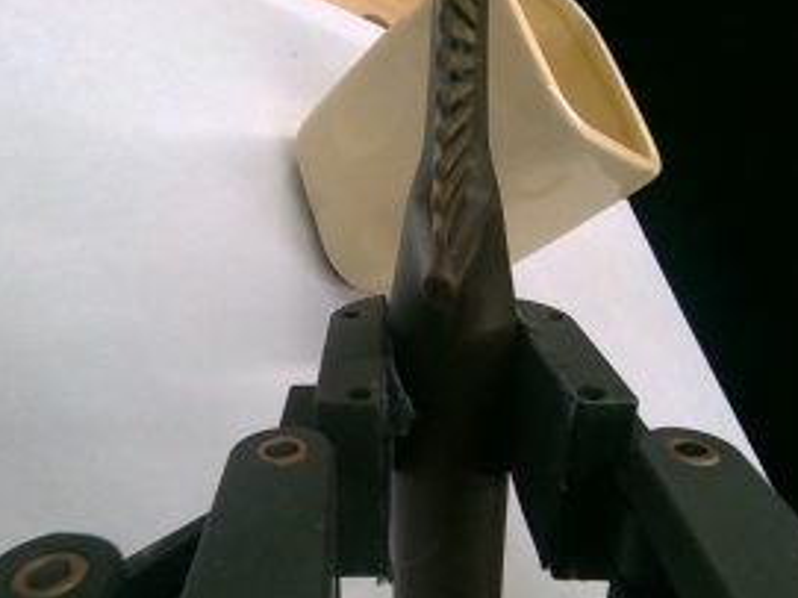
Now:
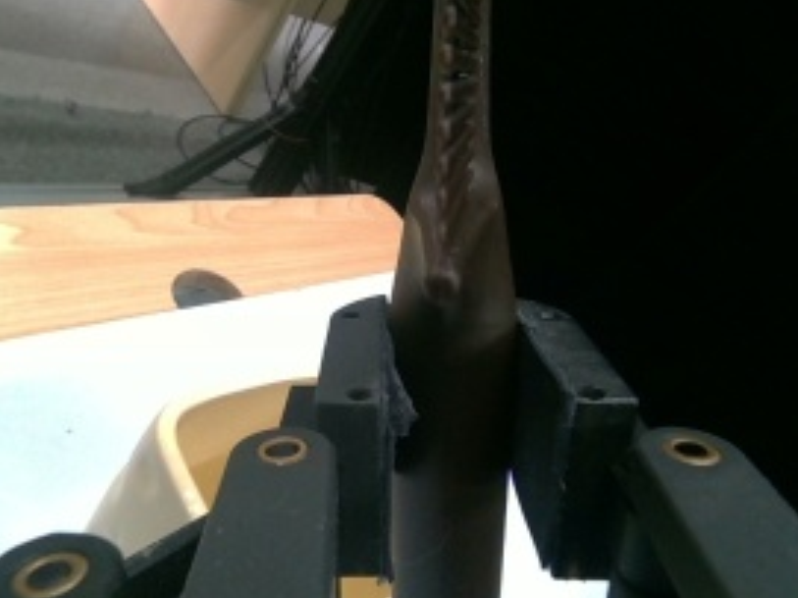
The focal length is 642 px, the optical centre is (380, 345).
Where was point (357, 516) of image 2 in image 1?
on the gripper
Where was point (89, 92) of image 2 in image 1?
out of view
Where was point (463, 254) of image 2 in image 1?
moved
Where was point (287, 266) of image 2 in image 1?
hidden
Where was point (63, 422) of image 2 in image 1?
[290, 47]
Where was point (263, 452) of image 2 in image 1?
on the gripper
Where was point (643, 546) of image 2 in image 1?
on the gripper
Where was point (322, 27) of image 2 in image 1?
out of view
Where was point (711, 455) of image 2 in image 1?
on the gripper
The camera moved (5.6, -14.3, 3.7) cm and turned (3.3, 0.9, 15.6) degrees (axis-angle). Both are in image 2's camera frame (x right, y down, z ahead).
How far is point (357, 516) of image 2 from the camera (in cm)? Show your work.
In image 1: it moves with the camera, so can't triangulate
Depth by eye ≈ 8.2 cm
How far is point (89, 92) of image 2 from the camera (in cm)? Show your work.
In image 1: out of view, so can't triangulate
Depth by eye ≈ 165.5 cm
